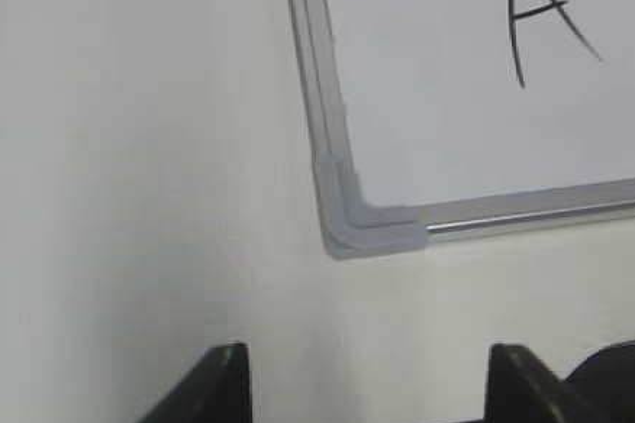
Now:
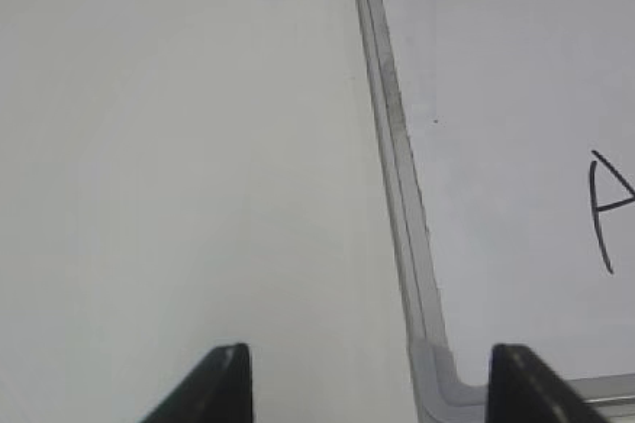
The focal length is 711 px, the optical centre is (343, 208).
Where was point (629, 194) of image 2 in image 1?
[548, 1]
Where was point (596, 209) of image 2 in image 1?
[513, 16]
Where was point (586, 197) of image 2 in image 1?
[503, 3]
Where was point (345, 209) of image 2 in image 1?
[242, 12]
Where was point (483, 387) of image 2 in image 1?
[389, 210]
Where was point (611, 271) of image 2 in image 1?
[522, 86]
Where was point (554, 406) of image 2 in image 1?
on the gripper
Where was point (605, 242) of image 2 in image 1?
[519, 54]
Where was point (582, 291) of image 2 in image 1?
[492, 107]
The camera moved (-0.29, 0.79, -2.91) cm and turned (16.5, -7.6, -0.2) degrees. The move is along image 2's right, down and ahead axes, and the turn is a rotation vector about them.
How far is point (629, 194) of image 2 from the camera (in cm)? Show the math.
Match in image 1: (548, 1)
Lens distortion: small
With the camera's turn undone = (548, 1) rotated by (-16.5, 7.6, 0.2) degrees = (645, 208)
Disparity in x = 645 - 629 = 16 px
Pixels from centre = 645 - 343 = 302 px
Depth = (focal length * move right - pixels from centre * move ahead) / disparity = (711 * (-0.29) - 302 * (-2.91)) / 16 = (-206.19 - (-878.82)) / 16 = 672.63 / 16 = 42.0 cm
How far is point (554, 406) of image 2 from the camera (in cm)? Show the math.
Match in image 1: it moves with the camera, so can't triangulate
Depth ~ 9.4 cm
